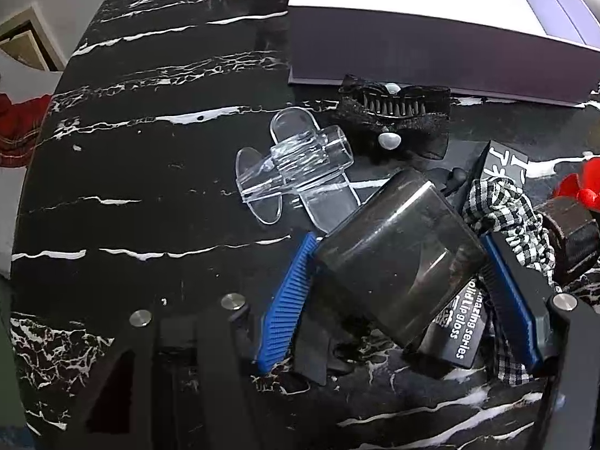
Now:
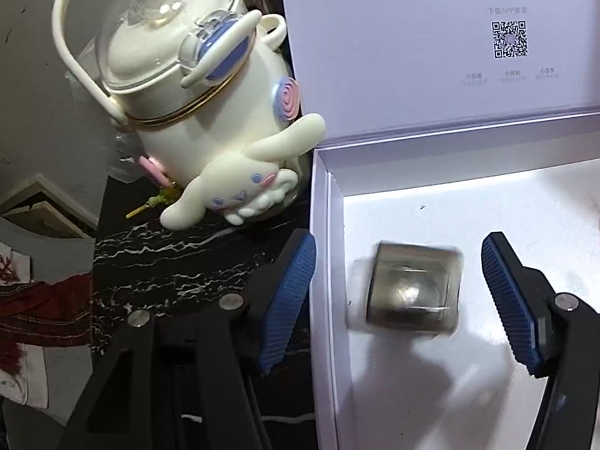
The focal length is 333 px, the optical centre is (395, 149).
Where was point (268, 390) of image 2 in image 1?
[250, 10]
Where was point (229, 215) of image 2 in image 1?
out of view
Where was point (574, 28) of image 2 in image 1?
out of view
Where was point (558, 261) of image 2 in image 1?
out of view
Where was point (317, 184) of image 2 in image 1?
out of view
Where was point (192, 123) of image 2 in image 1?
out of view
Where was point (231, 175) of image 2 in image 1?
out of view
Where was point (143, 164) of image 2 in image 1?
out of view
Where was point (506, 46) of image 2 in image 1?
out of view
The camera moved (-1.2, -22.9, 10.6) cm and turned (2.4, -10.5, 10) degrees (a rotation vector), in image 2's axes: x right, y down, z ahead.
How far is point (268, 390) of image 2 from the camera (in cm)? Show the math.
Match in image 1: (250, 10)
Lens distortion: too large to triangulate
Estimated depth ≈ 15.2 cm
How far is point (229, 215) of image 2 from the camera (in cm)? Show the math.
Match in image 1: out of view, so can't triangulate
Estimated depth ≈ 15.5 cm
